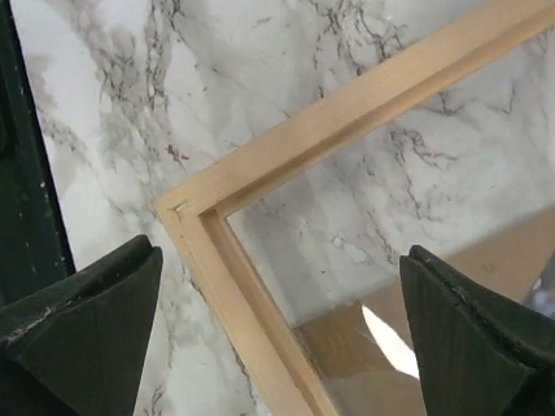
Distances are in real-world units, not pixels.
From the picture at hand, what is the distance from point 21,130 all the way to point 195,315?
0.498 ft

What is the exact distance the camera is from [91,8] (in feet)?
0.992

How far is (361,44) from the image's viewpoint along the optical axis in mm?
268

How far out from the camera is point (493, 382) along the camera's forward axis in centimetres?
8.2

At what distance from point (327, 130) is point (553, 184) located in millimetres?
131

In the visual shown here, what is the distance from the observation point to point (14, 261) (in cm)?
29.9

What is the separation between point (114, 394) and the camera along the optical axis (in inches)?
4.89

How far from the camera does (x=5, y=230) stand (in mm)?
301

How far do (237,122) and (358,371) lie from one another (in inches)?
5.70

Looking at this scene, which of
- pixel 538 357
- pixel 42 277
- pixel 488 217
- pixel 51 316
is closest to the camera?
pixel 538 357

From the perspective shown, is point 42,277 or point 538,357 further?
point 42,277

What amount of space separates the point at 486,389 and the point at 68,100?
28.5cm

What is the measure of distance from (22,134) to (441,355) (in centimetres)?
27.9

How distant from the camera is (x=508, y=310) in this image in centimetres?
9.4

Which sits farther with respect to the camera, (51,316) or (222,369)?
(222,369)

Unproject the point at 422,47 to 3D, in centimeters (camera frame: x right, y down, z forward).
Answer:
(5.5, -6.1, 18.9)

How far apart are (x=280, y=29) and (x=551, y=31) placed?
141 millimetres

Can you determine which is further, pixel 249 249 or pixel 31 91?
pixel 31 91

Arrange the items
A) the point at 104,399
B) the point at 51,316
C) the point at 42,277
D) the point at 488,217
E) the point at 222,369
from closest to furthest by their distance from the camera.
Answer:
the point at 51,316
the point at 104,399
the point at 488,217
the point at 222,369
the point at 42,277

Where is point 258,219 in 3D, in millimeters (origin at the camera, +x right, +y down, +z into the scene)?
(-10, 6, 273)

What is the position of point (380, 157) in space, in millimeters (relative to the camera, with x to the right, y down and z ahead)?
(54, -26, 263)

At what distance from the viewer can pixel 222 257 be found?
202 mm

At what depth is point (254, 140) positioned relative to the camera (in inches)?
7.46
